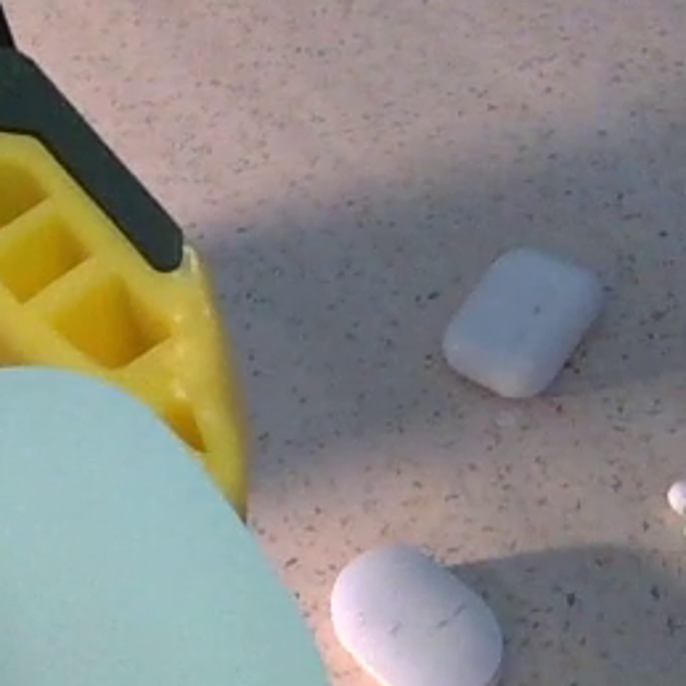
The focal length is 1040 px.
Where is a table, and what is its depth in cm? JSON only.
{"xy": [634, 56], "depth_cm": 45.8}
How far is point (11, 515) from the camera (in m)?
0.093
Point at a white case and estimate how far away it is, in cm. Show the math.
Position in the image: (419, 626)
Edges: (377, 679), (460, 579)
Apparent size = sqrt((460 - 377)^2 + (679 - 579)^2) = 130 px
Actual size ≈ 4.1 cm
Depth = focal length * actual size / apparent size = 1040 * 4.1 / 130 = 32.8 cm
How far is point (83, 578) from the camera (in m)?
0.090
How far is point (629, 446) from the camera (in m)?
0.365
